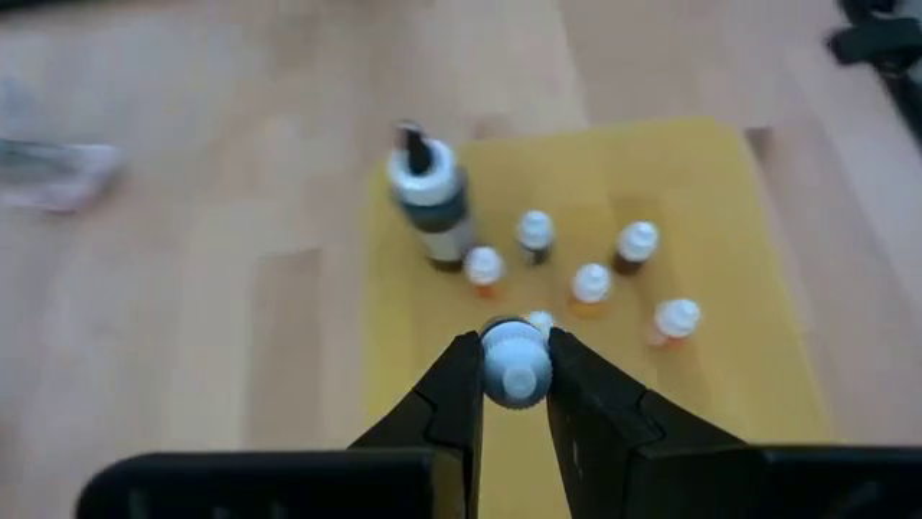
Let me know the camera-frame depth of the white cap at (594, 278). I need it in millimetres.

231 millimetres

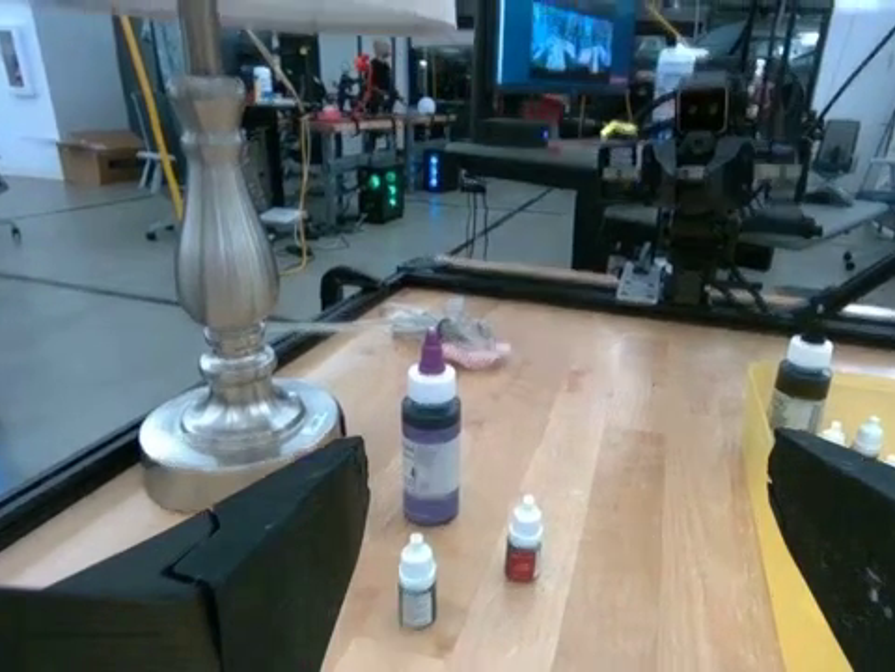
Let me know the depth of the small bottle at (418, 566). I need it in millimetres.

282 millimetres

